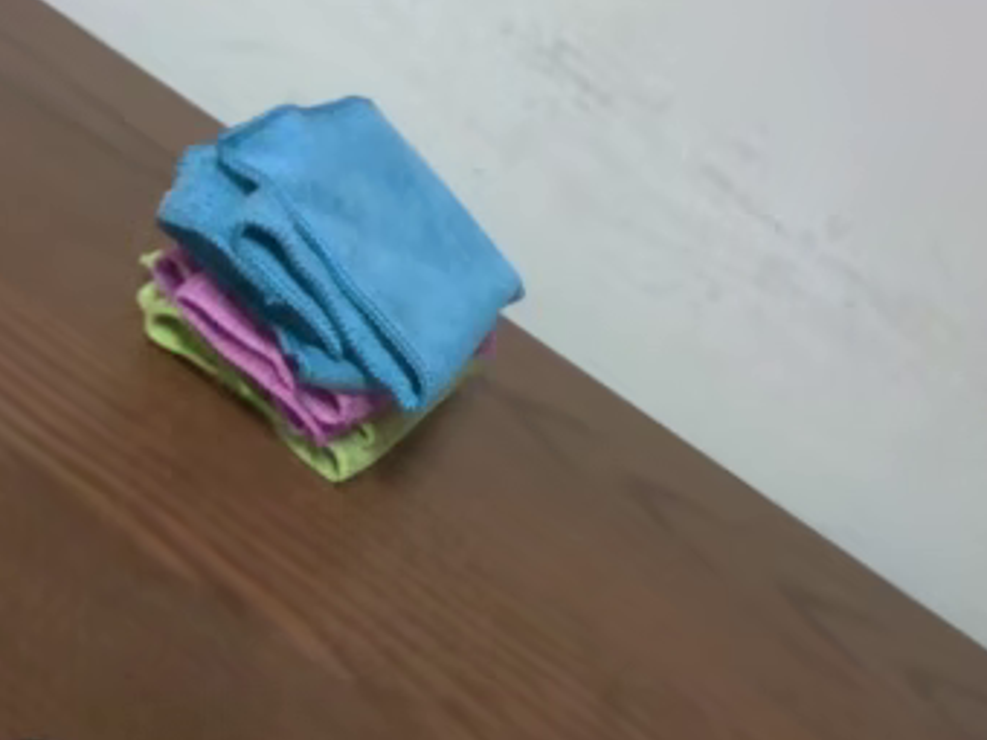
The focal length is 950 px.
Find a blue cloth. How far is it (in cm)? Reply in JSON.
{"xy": [312, 210], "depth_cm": 35.7}
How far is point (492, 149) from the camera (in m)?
0.632
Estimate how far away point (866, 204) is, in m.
0.591
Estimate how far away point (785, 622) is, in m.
0.522
